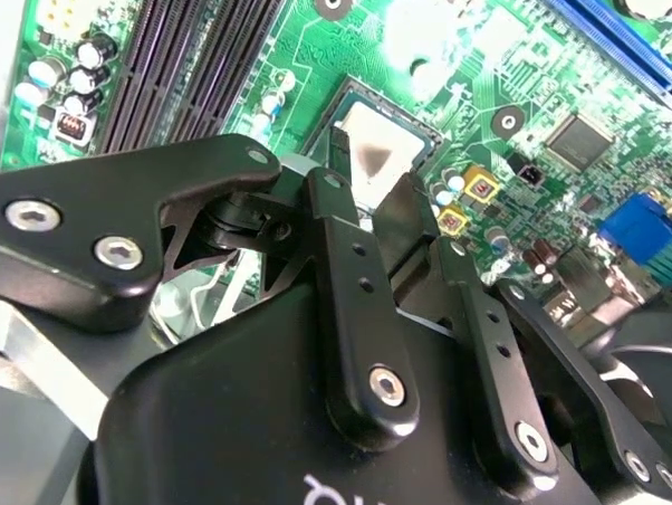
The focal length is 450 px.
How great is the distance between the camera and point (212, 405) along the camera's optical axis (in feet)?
0.191

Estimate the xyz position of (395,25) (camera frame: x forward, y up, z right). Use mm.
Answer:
(140, 72, 19)

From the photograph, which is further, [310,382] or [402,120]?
[402,120]

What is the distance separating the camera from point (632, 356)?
15.0 centimetres

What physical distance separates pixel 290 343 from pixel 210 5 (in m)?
0.116

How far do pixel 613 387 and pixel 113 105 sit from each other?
206 mm

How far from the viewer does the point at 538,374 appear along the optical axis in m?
0.114

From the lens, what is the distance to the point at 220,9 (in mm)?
132

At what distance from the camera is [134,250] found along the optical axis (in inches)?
2.79

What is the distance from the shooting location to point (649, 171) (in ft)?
0.569

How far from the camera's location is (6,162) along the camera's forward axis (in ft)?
0.549

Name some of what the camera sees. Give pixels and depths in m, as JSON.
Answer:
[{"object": "cpu", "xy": [378, 153], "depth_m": 0.161}]

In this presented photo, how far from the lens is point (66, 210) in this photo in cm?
7.0

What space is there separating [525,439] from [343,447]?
0.106 ft

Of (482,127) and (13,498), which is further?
(13,498)

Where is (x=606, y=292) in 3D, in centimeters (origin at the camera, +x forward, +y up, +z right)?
(17.1, -1.5, 10.6)

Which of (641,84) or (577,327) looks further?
(577,327)

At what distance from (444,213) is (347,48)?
0.072m
